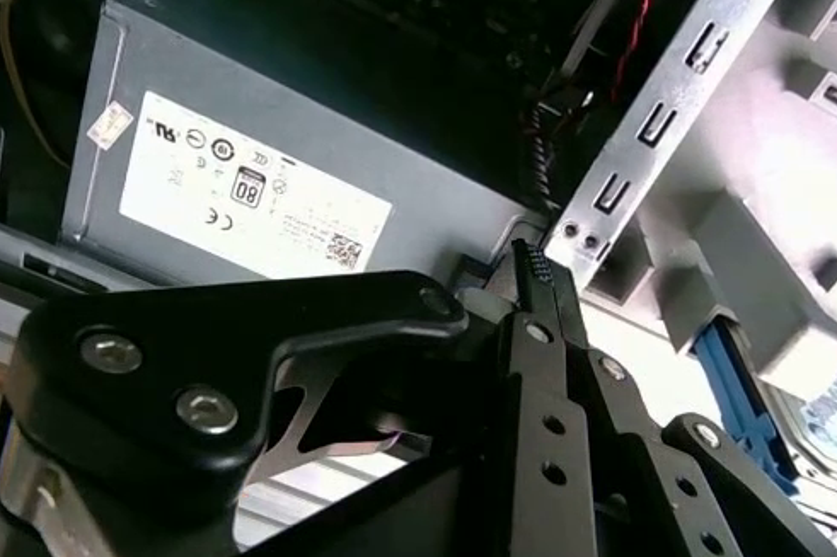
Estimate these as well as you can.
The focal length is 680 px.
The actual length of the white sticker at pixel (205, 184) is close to 76 millimeters.
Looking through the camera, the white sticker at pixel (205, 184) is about 205 millimeters away.
